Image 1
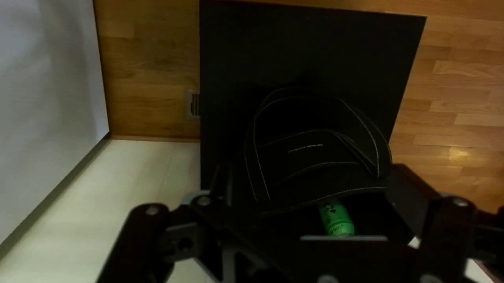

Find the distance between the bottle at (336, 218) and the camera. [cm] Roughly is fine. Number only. 69
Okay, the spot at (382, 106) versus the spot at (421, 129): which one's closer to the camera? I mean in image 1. spot at (382, 106)
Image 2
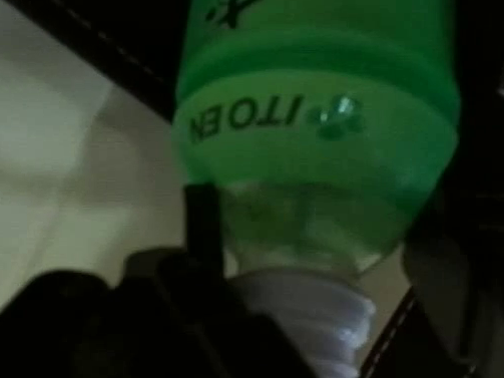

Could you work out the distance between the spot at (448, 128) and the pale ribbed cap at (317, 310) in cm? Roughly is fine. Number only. 5
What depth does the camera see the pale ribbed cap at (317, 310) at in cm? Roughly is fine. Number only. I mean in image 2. 14
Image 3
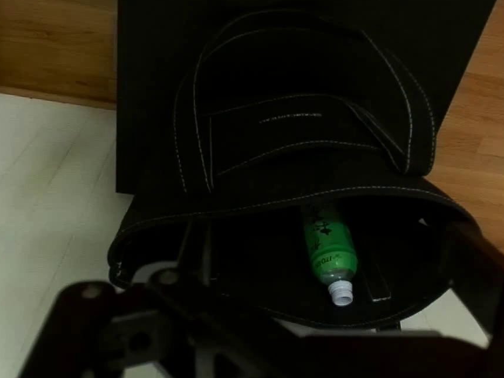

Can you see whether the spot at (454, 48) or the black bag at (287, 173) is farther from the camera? spot at (454, 48)
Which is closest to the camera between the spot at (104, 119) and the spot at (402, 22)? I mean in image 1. spot at (402, 22)
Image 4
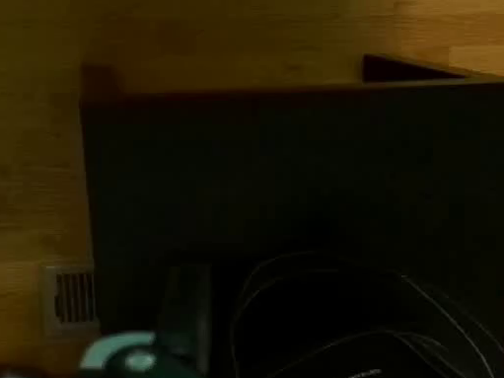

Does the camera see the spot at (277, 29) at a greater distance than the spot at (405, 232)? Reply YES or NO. YES
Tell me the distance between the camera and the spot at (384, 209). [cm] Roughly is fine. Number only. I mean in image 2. 15
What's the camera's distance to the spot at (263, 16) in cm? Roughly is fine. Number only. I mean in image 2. 16
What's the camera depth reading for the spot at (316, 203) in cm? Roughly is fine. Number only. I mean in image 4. 88
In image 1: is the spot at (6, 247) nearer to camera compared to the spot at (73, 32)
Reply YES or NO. YES
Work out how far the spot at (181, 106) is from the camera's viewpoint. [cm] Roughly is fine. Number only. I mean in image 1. 125
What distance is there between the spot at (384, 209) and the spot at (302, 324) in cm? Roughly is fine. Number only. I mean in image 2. 3
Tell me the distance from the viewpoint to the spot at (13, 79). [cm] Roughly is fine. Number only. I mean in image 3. 115
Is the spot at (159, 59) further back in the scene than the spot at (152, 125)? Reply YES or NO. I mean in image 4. YES
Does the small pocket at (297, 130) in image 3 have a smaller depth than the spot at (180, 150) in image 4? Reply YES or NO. YES
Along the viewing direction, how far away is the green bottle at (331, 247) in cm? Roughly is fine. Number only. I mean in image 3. 60
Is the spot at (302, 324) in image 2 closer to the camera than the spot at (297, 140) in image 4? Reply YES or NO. YES
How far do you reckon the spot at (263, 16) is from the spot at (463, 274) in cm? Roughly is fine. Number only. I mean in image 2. 7
